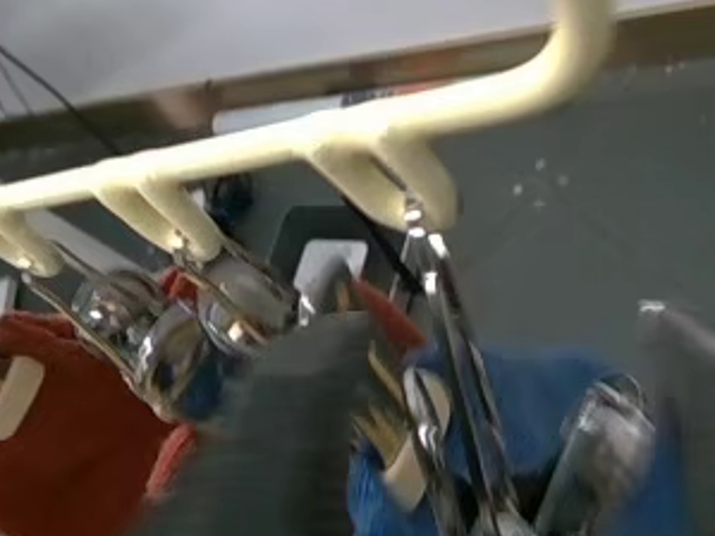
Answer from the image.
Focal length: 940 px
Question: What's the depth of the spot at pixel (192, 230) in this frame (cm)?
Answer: 14.7

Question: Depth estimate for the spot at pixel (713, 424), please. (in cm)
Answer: 8.0

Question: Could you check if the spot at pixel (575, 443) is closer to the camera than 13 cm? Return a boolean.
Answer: True

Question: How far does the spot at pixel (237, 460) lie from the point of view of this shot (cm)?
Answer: 7.6

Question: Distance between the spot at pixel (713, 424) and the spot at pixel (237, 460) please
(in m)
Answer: 0.041

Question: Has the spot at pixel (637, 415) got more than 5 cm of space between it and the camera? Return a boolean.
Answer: True

